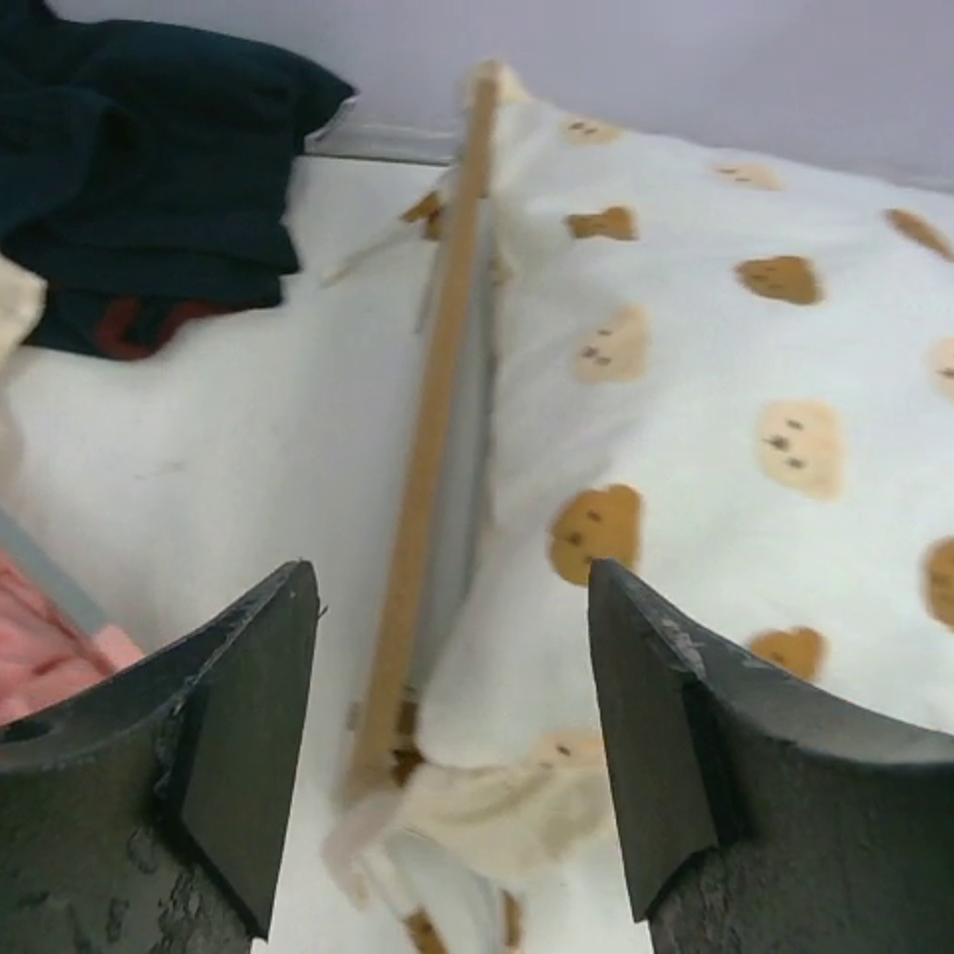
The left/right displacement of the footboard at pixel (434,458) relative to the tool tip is 0.8 cm left.
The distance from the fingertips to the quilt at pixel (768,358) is 19.6 cm.
